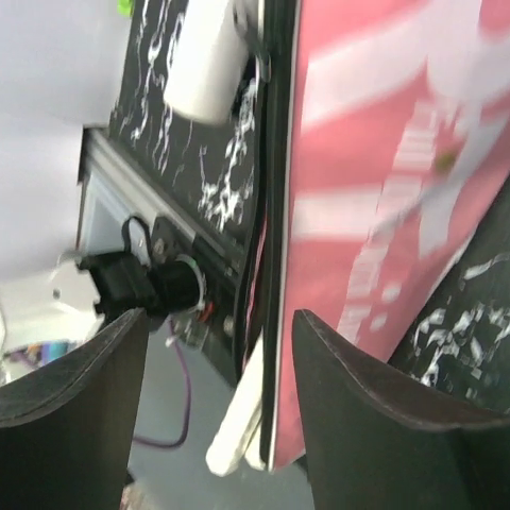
**Question:** If the robot shifts sideways to the camera's left, does it go away from or toward the pink cloth at (430, 74)?
**Answer:** Away from

**Question:** I want a half-size crop that excludes the part of the pink cloth at (430, 74). Which half do I discard, left or right?
**Answer:** Right

